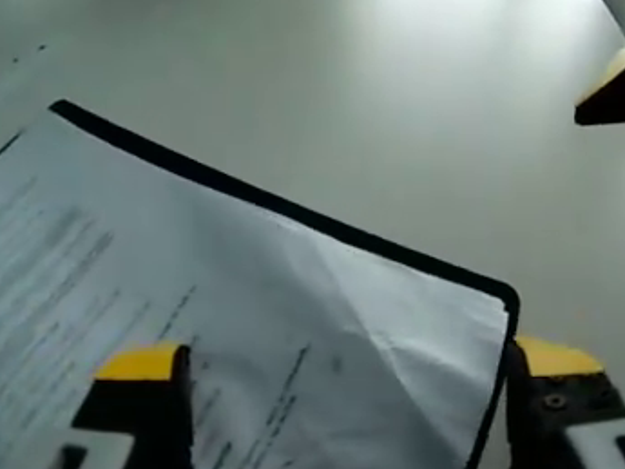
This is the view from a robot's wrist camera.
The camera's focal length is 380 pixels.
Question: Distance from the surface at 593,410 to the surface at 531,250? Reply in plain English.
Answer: It's about 4.5 inches.

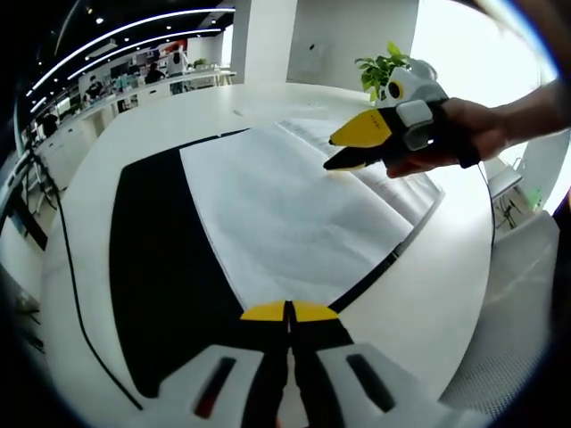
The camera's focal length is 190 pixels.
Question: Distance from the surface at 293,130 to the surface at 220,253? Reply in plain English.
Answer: It's about 10.2 inches.

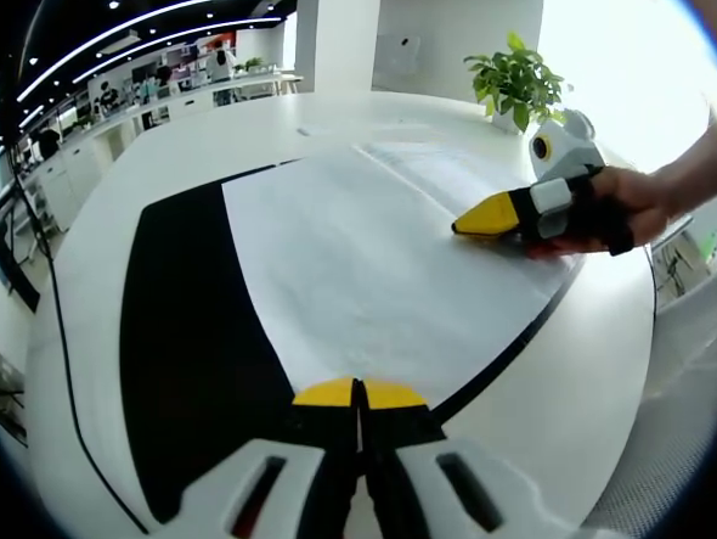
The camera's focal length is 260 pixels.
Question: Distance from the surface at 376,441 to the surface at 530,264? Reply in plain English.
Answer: It's about 7.7 inches.

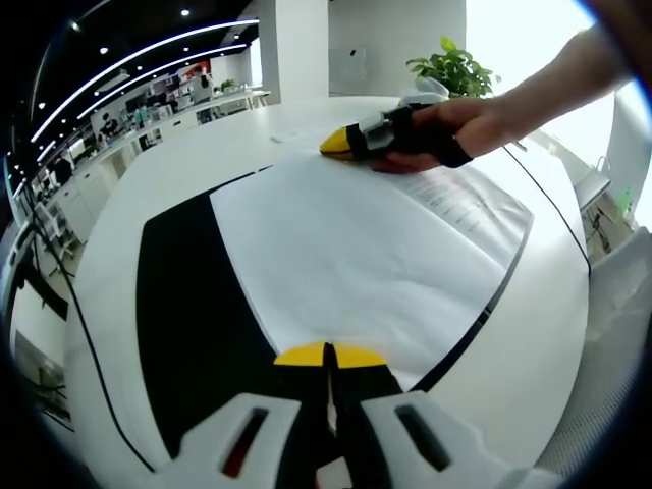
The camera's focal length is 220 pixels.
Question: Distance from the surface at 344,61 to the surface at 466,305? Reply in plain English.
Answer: It's about 145.4 inches.

